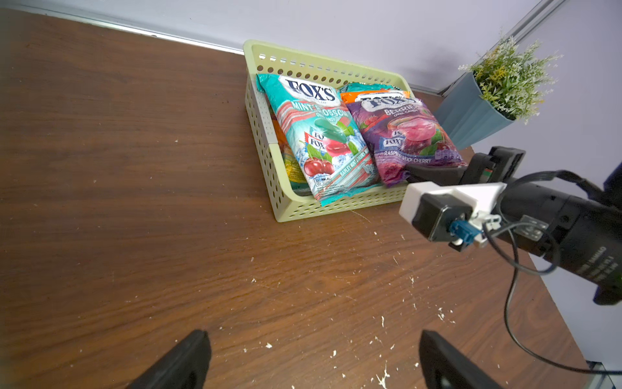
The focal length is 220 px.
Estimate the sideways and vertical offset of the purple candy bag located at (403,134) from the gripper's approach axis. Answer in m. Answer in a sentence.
To center the purple candy bag located at (403,134) on the tool axis, the gripper moves 0.126 m to the right and 0.037 m up.
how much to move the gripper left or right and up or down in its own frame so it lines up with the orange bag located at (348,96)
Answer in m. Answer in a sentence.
In the gripper's frame, pointing the fingers straight at the orange bag located at (348,96) calls for a shift of 0.056 m to the right and 0.079 m up.
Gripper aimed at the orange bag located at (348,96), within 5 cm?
No.
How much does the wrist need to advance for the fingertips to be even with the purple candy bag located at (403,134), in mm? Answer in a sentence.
Depth-wise, along the approach, the purple candy bag located at (403,134) lies in front of the fingers by 243 mm.
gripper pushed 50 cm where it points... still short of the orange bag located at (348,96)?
No.
